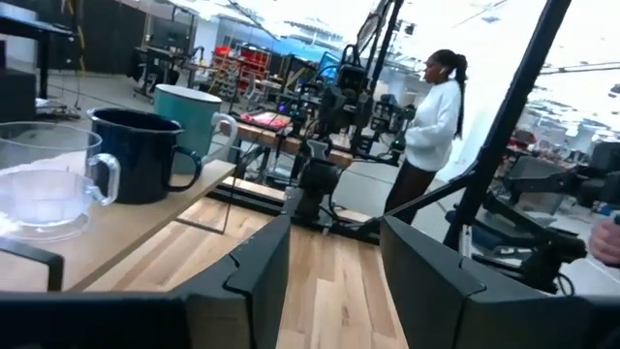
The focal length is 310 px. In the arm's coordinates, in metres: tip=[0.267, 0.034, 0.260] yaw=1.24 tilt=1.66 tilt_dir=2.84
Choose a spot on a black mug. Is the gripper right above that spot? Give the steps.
Black mug: pixel (139, 135)
Spot straight below the gripper: below the picture
Offset right in the picture ≈ -0.196 m
Offset up in the picture ≈ 0.240 m
Picture right, in the arm's axes = (cos(yaw), sin(yaw)) = (cos(1.24), sin(1.24)) = (0.325, 0.946)
Picture up, in the arm's axes = (-sin(yaw), cos(yaw)) = (-0.946, 0.325)
Move = offset right · picture right + offset up · picture up = -0.196 · (0.325, 0.946) + 0.240 · (-0.946, 0.325) = (-0.291, -0.107) m
Goal = tip + move = (0.267, 0.034) + (-0.291, -0.107) = (-0.024, -0.073) m
Distance to move = √((-0.291)² + (-0.107)²) = 0.310 m
Lined up (within 0.02 m)? 0.310 ≥ 0.02, so no
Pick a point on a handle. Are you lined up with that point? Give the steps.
Handle: pixel (179, 149)
Spot straight below the gripper: below the picture
Offset right in the picture ≈ -0.162 m
Offset up in the picture ≈ 0.270 m
Picture right, in the arm's axes = (cos(yaw), sin(yaw)) = (cos(1.24), sin(1.24)) = (0.325, 0.946)
Picture up, in the arm's axes = (-sin(yaw), cos(yaw)) = (-0.946, 0.325)
Move = offset right · picture right + offset up · picture up = -0.162 · (0.325, 0.946) + 0.270 · (-0.946, 0.325) = (-0.308, -0.066) m
Goal = tip + move = (0.267, 0.034) + (-0.308, -0.066) = (-0.041, -0.032) m
Distance to move = √((-0.308)² + (-0.066)²) = 0.315 m
Lined up (within 0.02 m)? 0.315 ≥ 0.02, so no
